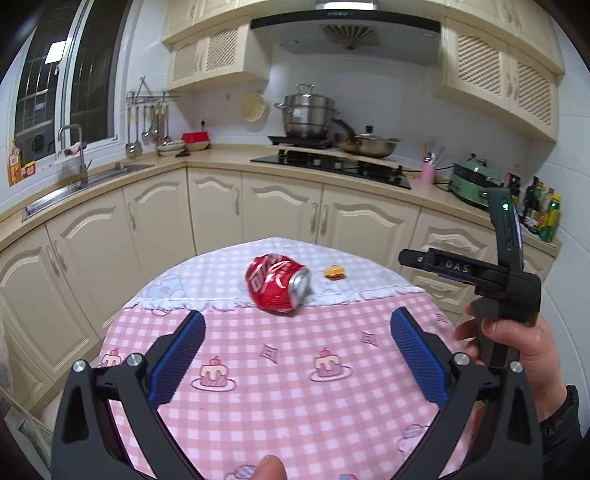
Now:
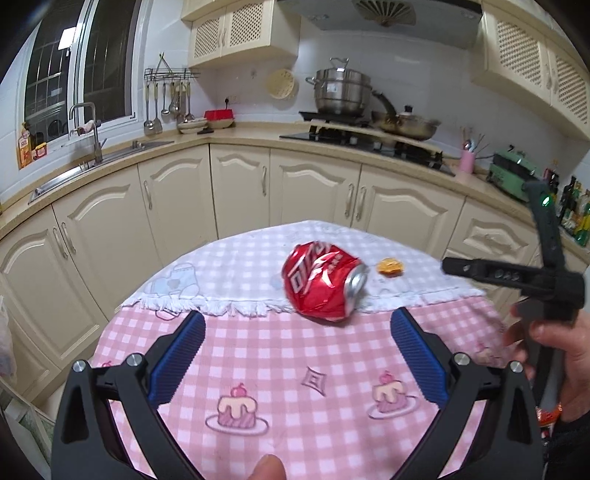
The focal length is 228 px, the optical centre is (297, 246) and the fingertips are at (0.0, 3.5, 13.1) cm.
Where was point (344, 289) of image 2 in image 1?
[288, 287]
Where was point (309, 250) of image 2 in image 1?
[265, 260]
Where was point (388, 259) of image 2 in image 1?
[334, 265]
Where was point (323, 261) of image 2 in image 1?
[276, 268]
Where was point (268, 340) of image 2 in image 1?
[236, 326]
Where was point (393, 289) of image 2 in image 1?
[336, 289]
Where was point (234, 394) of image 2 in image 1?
[211, 363]
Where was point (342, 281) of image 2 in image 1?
[288, 282]
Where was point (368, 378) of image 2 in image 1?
[310, 352]
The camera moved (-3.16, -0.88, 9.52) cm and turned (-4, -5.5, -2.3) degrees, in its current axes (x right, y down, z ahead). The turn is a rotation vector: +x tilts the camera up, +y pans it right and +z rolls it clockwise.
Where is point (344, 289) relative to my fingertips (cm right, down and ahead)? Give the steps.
In image 1: (288, 287)
Lens distortion: small
Without the rotation = (288, 287) rotated by (4, 5.5, 2.3) degrees = (309, 271)
Shift in x = 309 − 344 = -35 px
Pixels from centre = 309 − 297 = 12 px
Depth = (focal length × move right − pixels from centre × move ahead) ÷ shift = (228 × (-3.16) − 12 × 9.52) ÷ (-35) = (-720.48 − 114.24) ÷ (-35) = -834.72 ÷ (-35) = 23.8 cm
Right of the camera ≈ 5.1 cm
Down from the camera ≈ 4.6 cm
From the fingertips = (right, down, depth) − fingertips = (5.1, 4.6, 23.8) − (0.0, 3.5, 13.1) = (5.1, 1.1, 10.7) cm
Is that point where the fingertips would close? no
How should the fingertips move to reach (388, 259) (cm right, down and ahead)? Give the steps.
In image 1: (334, 265)
Lens distortion: too large to triangulate
Depth by eye ≈ 34.5 cm
Right of the camera ≈ 14.8 cm
Down from the camera ≈ 2.0 cm
From the fingertips = (right, down, depth) − fingertips = (14.8, 2.0, 34.5) − (0.0, 3.5, 13.1) = (14.8, -1.5, 21.4) cm
Is that point where the fingertips would close? no
